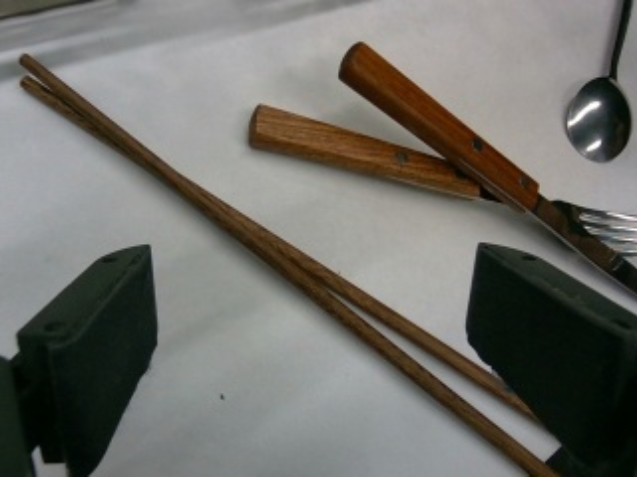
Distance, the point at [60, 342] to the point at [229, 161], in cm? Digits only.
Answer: 11.6
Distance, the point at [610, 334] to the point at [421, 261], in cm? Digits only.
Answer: 11.3
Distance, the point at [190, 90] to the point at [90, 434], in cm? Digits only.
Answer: 13.9
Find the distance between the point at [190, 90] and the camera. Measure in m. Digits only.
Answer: 0.169
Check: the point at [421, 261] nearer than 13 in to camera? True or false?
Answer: True
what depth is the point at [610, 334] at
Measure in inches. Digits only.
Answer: 2.7
